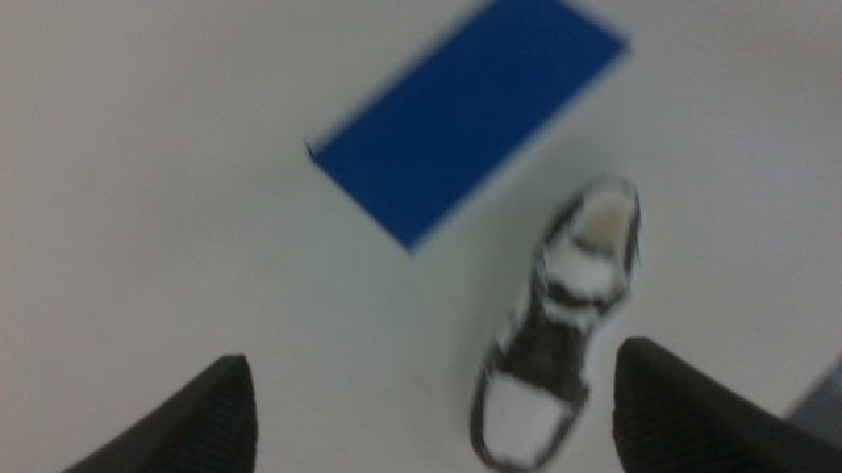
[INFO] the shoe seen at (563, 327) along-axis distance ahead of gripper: 6 in
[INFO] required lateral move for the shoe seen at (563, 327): right
